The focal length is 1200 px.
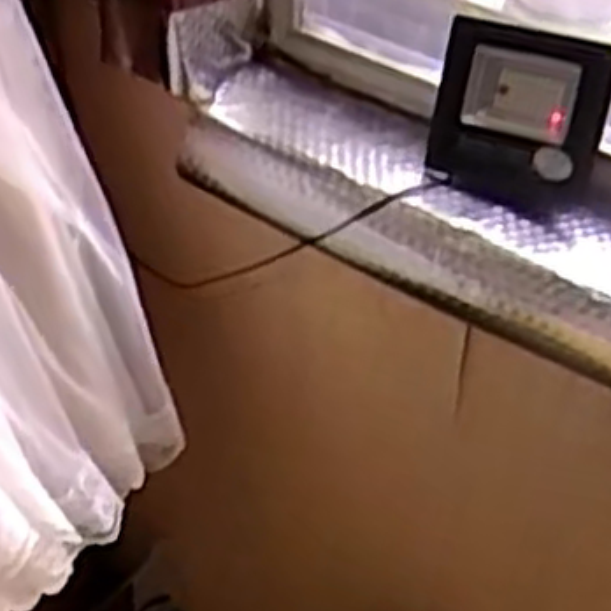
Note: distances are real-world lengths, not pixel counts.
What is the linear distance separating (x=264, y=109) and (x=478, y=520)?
0.395m

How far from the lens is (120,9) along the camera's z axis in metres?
0.943

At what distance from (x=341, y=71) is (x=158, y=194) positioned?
18.6cm

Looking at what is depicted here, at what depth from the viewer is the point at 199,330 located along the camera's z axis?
107.2 cm

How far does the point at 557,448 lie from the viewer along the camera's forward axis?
0.919 m

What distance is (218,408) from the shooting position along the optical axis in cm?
112.3

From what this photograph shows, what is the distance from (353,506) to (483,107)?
412 mm

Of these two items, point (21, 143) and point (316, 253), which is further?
point (316, 253)

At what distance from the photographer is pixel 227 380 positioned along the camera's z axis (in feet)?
3.595

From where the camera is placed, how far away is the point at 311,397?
1052mm

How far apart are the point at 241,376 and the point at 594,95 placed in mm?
413

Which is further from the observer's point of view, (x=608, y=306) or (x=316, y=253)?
(x=316, y=253)

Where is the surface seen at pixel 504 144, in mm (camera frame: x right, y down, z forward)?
(147, -117, 888)

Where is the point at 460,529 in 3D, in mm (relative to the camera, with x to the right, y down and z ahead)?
(140, 201, 1058)

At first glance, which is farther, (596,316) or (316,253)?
(316,253)

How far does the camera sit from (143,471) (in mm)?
970

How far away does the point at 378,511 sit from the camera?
110.0 cm

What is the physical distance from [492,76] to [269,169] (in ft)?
0.612

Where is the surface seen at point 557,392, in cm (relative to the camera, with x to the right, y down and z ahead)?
(18.4, 6.4, 86.8)

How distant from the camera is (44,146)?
85.3 centimetres

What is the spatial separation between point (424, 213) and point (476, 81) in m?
0.103
